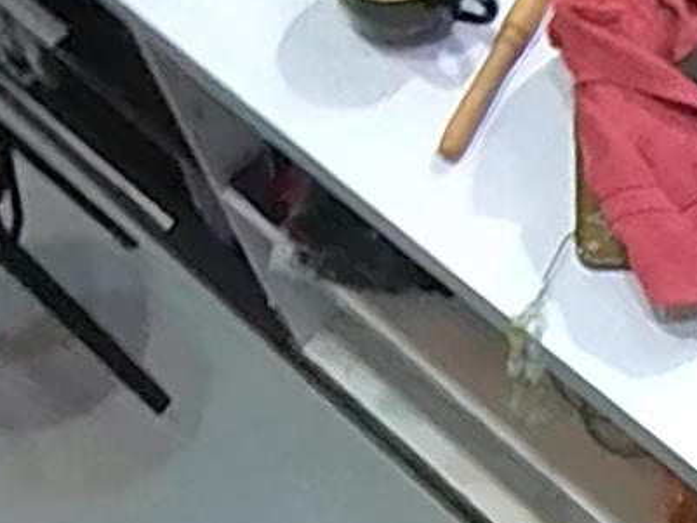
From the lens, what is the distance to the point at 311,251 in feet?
3.808

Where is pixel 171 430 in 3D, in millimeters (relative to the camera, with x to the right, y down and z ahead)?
(-260, 257, 1772)

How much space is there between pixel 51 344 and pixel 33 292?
0.276ft

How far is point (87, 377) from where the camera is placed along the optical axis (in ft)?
5.766

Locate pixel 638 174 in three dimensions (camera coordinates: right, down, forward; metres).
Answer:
(0.163, -0.050, 0.614)

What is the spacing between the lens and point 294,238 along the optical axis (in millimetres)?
1163

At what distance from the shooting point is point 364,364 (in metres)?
1.531

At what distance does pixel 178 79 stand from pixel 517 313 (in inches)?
22.66

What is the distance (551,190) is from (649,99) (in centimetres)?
10.1

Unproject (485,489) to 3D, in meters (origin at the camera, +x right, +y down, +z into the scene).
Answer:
(0.173, 0.288, 1.396)

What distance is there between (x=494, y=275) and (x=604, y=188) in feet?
0.293

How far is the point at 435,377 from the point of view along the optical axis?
1127mm

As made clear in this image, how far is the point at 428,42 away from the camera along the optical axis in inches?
29.73

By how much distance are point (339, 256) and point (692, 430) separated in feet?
1.942

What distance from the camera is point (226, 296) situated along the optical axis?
1.762 m

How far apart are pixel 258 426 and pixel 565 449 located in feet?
2.621

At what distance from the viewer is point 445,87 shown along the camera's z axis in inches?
29.23

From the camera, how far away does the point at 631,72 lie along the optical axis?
61.8 centimetres
